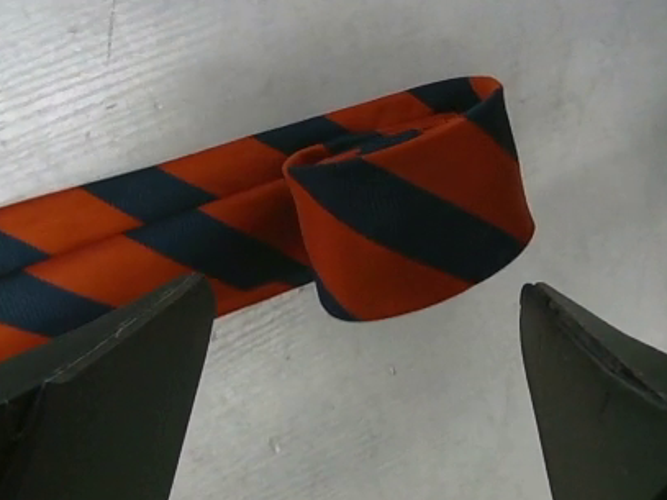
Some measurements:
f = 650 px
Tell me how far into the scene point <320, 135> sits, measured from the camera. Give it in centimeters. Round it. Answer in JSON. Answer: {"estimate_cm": 23}
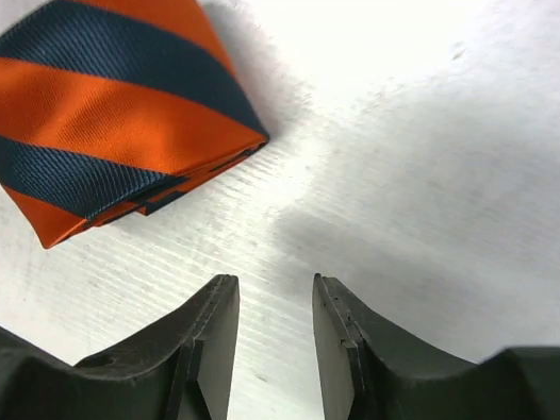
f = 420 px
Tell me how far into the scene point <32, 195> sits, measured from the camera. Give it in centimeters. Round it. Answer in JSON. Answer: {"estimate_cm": 13}
